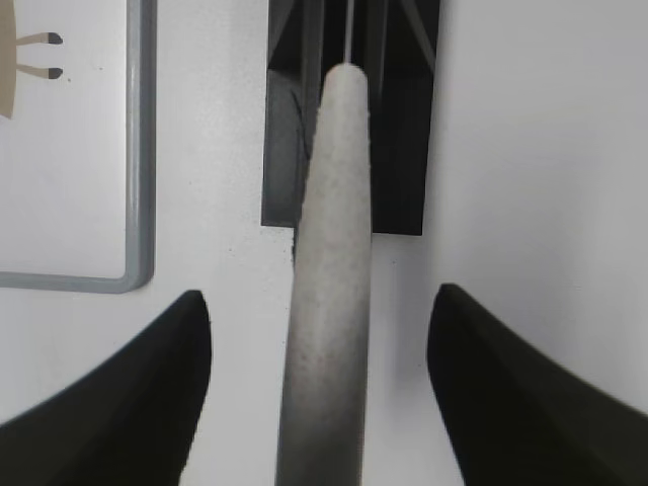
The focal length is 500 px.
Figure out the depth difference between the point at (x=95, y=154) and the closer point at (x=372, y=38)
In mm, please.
121
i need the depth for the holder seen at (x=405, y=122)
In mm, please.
232
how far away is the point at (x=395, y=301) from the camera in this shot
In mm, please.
247
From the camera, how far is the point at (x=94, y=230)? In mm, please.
246
